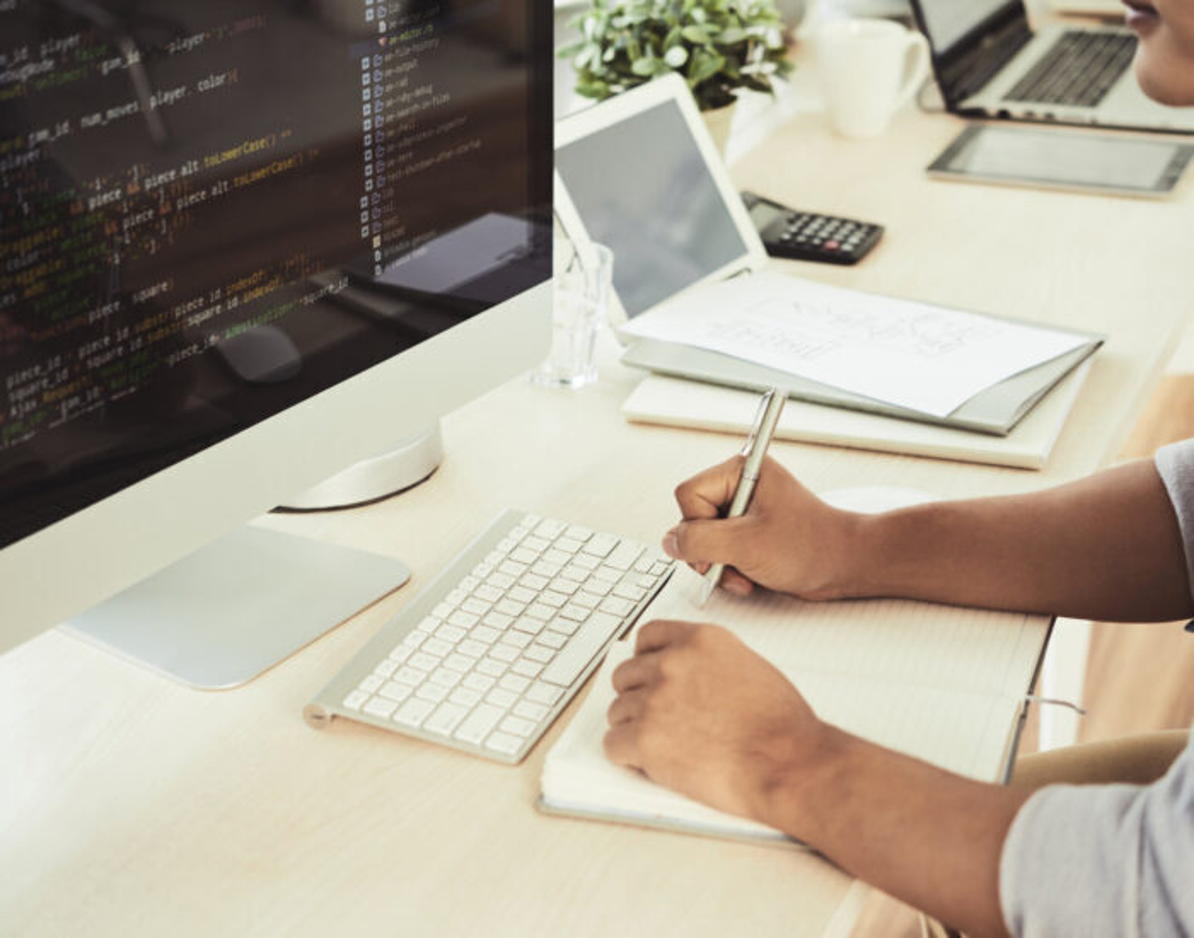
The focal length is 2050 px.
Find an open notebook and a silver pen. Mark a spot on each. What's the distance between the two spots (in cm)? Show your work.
Open notebook: pixel (840, 677), depth ≈ 92.1 cm
Silver pen: pixel (749, 469), depth ≈ 98.5 cm
Gap in the image plane ≈ 10.0 cm
Depth gap = 98.5 − 92.1 = 6.4 cm
Total distance = √(gap in the image plane² + depth gap²) = √(10.0² + 6.4²) = 11.9 cm
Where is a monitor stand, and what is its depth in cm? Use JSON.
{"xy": [237, 607], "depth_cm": 99.1}
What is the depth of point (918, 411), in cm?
112.6
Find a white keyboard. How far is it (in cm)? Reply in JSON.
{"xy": [498, 638], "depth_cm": 95.2}
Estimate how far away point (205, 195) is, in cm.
87.2
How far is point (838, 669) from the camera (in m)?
0.935
